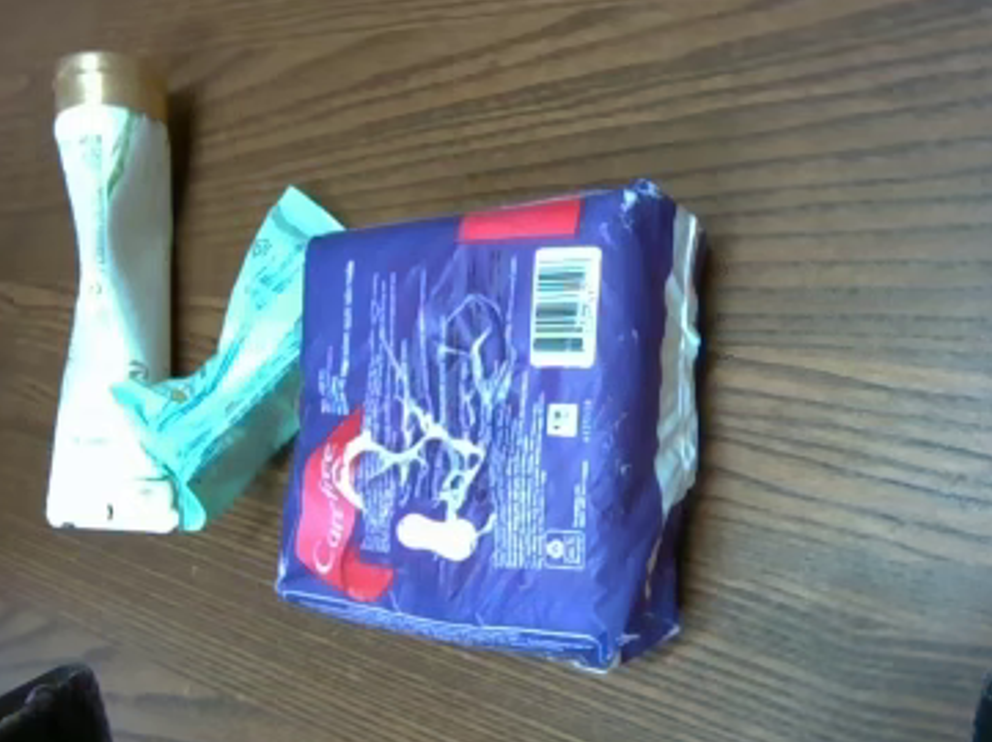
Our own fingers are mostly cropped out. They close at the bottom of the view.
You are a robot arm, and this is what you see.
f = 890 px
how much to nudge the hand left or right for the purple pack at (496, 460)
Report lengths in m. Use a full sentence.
The off-center distance of the purple pack at (496, 460) from the gripper centerline is 0.011 meters left.

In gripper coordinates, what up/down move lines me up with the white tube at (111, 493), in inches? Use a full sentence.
For the arm to point straight at the white tube at (111, 493), its up/down shift in gripper coordinates is 4.5 inches down.

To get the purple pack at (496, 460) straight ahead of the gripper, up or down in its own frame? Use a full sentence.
In the gripper's own frame, the vertical direction toward the purple pack at (496, 460) is down.

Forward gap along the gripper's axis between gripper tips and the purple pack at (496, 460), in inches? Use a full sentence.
The approach depth from the fingertips to the purple pack at (496, 460) is about 5.6 inches.

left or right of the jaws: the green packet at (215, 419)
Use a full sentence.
To grasp the green packet at (215, 419), the jaws have to slide left.

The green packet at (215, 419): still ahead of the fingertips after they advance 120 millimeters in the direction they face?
Yes.

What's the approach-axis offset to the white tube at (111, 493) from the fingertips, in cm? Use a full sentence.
The approach depth from the fingertips to the white tube at (111, 493) is about 23.3 centimeters.

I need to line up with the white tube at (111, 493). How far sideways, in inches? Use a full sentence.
The horizontal offset in the image from the tool tip to the white tube at (111, 493) is 6.7 inches left.

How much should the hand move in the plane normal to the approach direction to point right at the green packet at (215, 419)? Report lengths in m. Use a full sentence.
In the tool frame, pointing the fingers straight at the green packet at (215, 419) calls for a shift of 0.120 meters left and 0.077 meters down.

